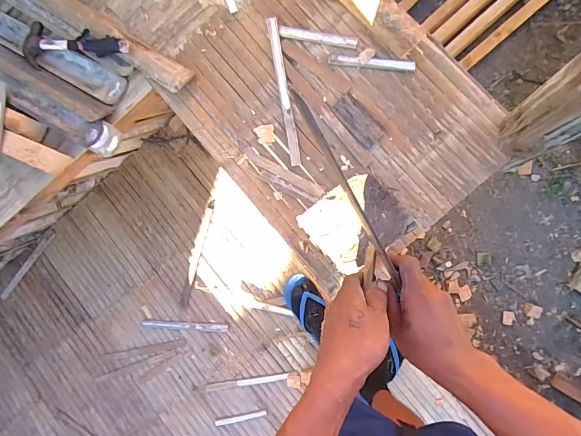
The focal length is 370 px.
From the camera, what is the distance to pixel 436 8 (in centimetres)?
164.4

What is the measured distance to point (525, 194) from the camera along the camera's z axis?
1.462m

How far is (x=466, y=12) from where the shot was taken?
5.221 ft

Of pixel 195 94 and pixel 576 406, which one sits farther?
pixel 576 406

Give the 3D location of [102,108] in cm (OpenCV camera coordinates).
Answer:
(-40.6, -23.5, 81.0)

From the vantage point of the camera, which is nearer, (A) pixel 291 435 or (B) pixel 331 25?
(A) pixel 291 435

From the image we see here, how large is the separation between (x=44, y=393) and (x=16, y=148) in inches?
36.38

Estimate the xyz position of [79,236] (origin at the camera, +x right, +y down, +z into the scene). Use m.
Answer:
(-0.766, 0.068, 1.334)

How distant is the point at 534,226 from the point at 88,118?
152.8cm

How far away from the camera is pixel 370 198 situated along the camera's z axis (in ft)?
1.550

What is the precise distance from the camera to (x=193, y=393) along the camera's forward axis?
120.9 cm

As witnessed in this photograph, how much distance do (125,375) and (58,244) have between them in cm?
53.8

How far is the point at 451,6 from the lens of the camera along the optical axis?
163.8cm

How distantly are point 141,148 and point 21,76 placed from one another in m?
0.511

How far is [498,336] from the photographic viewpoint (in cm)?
141.7

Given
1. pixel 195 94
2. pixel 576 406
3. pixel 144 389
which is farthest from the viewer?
pixel 576 406

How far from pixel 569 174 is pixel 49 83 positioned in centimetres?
172.6

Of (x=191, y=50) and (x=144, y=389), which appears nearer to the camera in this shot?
(x=191, y=50)

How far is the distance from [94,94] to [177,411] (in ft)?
3.273

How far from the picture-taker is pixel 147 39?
858mm

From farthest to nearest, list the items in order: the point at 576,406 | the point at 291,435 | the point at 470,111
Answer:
the point at 576,406 > the point at 470,111 > the point at 291,435

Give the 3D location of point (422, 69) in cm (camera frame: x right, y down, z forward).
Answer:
(26.7, -29.9, 78.0)

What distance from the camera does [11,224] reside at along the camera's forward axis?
87.1cm
